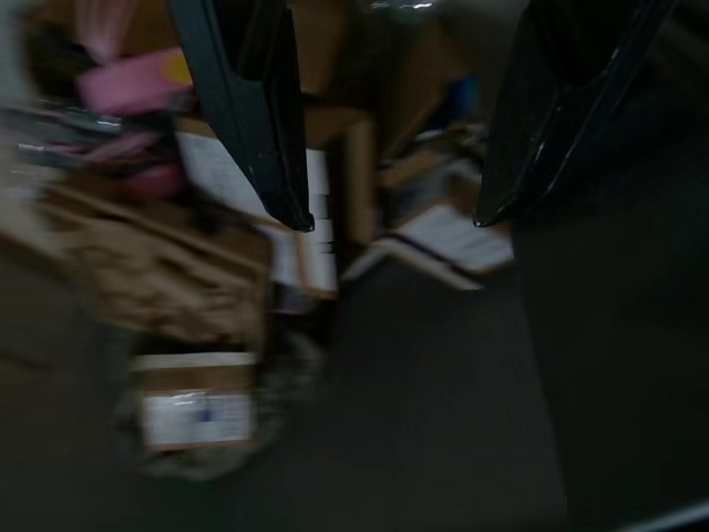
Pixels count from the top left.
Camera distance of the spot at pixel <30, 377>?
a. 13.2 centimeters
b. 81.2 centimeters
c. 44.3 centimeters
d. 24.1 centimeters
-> b
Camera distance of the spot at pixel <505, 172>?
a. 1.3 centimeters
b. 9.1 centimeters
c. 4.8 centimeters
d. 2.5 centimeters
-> b
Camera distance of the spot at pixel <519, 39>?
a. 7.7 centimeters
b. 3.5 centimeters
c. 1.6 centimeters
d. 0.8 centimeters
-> a
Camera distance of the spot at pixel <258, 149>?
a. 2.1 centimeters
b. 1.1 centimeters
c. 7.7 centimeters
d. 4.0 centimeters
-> c
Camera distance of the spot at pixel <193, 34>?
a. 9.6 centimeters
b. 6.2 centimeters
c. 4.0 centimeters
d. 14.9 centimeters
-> b
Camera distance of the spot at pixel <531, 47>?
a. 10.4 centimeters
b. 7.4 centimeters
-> b
